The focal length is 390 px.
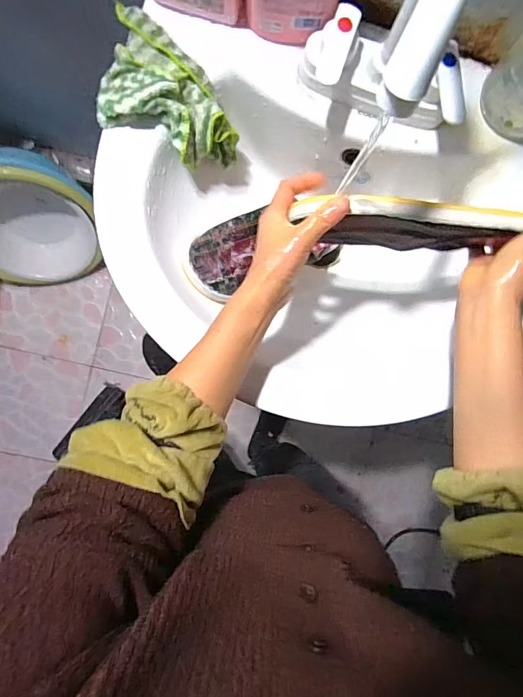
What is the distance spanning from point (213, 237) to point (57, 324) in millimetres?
927

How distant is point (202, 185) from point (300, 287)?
185 mm

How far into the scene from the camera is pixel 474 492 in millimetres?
277

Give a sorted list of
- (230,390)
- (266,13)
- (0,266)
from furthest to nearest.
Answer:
(0,266), (266,13), (230,390)

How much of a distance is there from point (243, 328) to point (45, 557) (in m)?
0.20

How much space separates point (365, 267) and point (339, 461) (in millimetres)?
798

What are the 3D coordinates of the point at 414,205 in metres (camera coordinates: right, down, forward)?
(0.132, -0.122, 0.328)

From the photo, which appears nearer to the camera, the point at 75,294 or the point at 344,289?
the point at 344,289

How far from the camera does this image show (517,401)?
0.959ft

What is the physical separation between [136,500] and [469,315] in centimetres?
29.5

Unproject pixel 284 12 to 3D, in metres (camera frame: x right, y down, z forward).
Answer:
(0.024, -0.332, 0.386)

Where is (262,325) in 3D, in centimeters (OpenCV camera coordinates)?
(0.2, -2.0, 34.7)

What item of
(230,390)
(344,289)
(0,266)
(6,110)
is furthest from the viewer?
(0,266)

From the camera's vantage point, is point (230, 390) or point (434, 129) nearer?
point (230, 390)

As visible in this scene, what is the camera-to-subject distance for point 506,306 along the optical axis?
30.9cm

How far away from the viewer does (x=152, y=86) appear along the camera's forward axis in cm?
39.0

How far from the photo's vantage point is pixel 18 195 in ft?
3.33

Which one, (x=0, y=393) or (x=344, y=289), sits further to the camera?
(x=0, y=393)

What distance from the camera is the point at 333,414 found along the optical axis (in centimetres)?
40.3

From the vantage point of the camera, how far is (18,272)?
1.13 meters

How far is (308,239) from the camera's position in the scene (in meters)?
0.33

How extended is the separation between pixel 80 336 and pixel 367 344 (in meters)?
0.99

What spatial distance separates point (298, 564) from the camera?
276 millimetres
